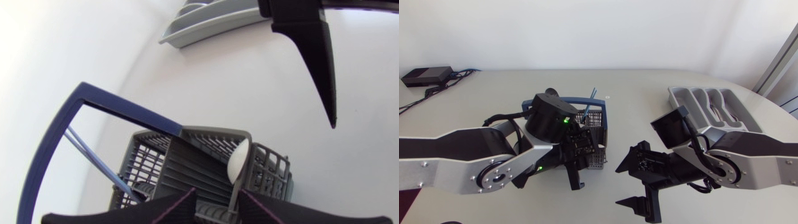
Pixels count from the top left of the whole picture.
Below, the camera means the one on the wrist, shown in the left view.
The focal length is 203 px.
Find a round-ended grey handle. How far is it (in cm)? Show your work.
Position in the image: (237, 162)
Edges: (228, 179), (247, 138)
Size in the image = √((247 - 228)² + (179 - 138)²) = 45 px
Physical size ≈ 2.8 cm
Distance from the camera = focal length · physical size / size in the image = 203 · 2.8 / 45 = 12.6 cm
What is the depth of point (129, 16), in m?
0.67
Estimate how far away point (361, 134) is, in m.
0.18
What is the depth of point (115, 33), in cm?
63.6
